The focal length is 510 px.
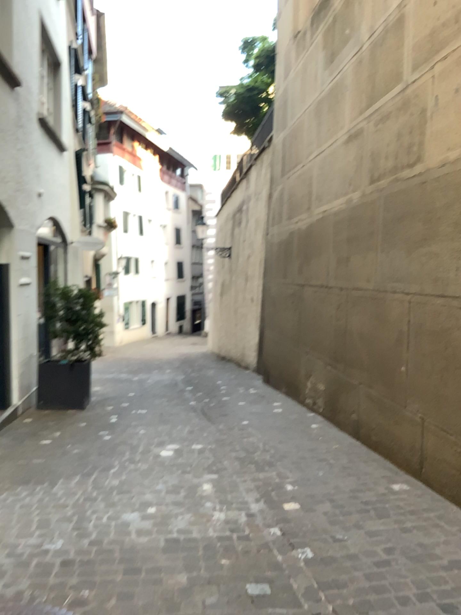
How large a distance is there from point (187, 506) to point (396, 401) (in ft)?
6.41

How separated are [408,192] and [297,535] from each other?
8.78ft

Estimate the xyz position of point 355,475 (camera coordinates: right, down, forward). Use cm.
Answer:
(95, 132, 387)

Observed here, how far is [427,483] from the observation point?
3.66 m

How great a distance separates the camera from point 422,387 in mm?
3773

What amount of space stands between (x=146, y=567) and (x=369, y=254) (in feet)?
11.0

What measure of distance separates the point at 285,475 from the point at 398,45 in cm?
365

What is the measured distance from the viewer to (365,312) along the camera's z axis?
16.2ft

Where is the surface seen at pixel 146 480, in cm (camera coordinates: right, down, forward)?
(-60, 131, 374)

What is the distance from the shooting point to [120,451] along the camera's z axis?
14.5ft

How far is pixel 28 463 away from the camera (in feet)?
13.2

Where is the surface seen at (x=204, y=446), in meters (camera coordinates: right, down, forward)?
(-0.23, 1.32, 4.65)

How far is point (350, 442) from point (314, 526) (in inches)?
76.9

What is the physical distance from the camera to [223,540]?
285cm

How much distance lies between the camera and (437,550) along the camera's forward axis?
8.86 feet

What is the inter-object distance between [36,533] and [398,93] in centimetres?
415

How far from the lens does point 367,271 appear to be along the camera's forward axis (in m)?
4.88

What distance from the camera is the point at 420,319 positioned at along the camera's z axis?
3.81 m
